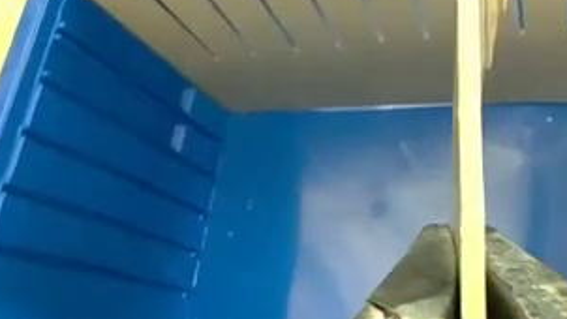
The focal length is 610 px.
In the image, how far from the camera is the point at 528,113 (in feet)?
1.16

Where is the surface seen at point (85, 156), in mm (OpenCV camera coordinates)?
(-105, -2, 358)

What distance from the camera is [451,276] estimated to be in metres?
0.08

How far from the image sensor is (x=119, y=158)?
38.0 cm

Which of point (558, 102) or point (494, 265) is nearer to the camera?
point (494, 265)

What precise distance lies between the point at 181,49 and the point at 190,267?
14.4 centimetres

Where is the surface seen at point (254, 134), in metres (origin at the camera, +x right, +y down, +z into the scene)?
(-0.019, -0.018, 0.446)

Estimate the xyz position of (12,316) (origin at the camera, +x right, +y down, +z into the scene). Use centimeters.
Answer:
(-12.7, 7.5, 32.1)

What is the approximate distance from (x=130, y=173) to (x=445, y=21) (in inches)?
8.13

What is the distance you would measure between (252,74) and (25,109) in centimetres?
13.3

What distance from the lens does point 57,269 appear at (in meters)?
0.35

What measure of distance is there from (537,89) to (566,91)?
0.65 inches

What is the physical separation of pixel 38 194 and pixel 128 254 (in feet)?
0.23

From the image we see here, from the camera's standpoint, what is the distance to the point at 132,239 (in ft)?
1.28

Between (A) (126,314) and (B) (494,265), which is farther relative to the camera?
(A) (126,314)

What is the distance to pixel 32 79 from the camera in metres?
0.33

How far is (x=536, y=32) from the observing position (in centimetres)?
29.3

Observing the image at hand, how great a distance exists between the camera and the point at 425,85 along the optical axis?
0.37m

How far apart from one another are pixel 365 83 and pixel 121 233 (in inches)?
6.78

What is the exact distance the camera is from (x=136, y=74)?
389 mm
